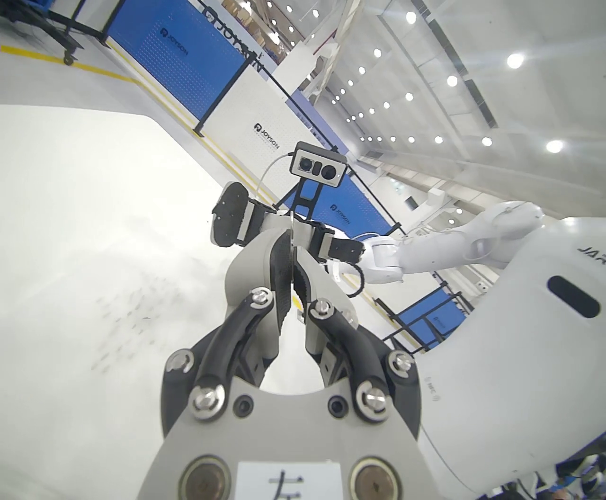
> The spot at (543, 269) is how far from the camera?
approx. 12.1 in
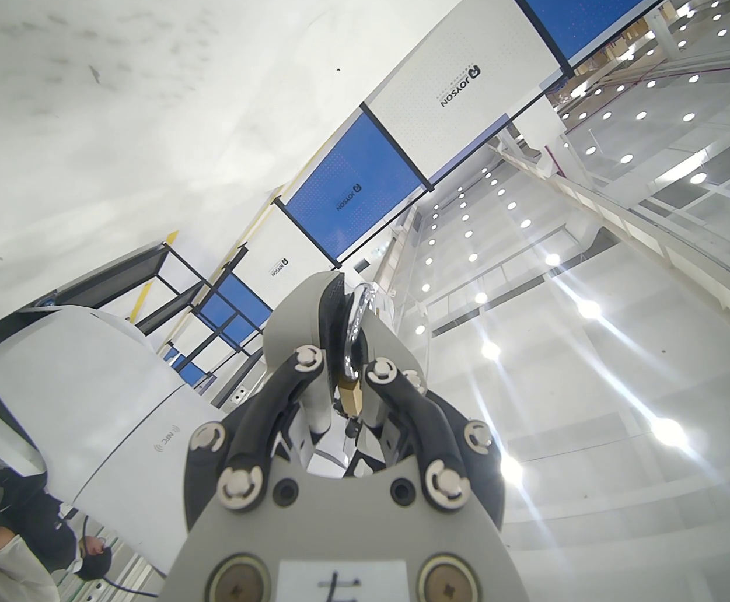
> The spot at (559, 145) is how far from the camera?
approx. 175.4 in
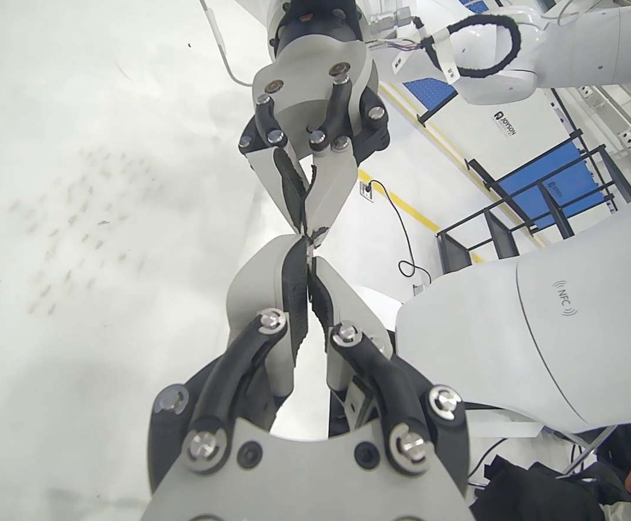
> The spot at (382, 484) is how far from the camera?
approx. 2.2 in
